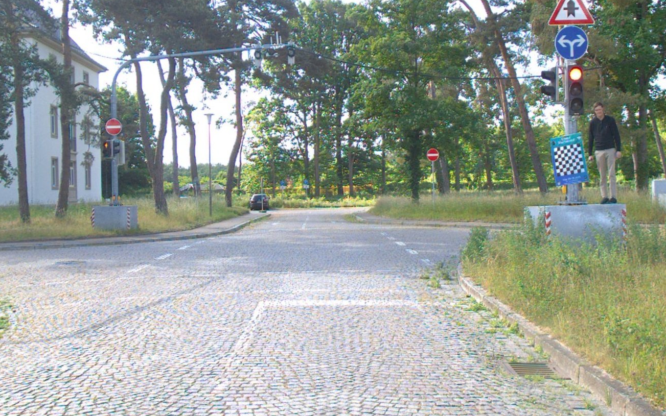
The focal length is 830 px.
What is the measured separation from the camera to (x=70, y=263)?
19.5m

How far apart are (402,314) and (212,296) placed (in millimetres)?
3311

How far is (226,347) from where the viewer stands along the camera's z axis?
8.23 metres

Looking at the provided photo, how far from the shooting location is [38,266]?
19.1 m

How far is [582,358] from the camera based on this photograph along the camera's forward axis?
24.4 ft

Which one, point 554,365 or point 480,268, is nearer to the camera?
point 554,365

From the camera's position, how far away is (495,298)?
11.0 metres

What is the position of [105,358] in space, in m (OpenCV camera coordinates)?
(-2.18, 1.38, 7.93)

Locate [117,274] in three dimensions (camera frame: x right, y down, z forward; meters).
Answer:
(-4.31, 1.28, 16.59)

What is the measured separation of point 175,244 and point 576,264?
56.6 ft

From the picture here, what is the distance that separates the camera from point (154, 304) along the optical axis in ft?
38.9

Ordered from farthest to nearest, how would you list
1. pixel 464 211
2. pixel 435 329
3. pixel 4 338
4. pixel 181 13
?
pixel 464 211
pixel 181 13
pixel 4 338
pixel 435 329

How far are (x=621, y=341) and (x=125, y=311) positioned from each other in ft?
22.3

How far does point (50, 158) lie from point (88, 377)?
5363 centimetres

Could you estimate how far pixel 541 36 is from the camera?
35885 millimetres

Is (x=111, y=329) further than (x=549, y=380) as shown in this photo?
Yes

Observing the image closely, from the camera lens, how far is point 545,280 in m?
10.6

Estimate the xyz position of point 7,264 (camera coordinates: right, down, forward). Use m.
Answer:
(-7.79, 1.29, 19.83)

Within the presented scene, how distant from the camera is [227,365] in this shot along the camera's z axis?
730 centimetres

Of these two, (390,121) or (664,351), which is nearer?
(664,351)

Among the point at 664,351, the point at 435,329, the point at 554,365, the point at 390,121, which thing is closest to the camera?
the point at 664,351

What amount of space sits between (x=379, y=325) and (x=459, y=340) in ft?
3.91

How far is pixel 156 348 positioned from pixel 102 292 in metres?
6.00
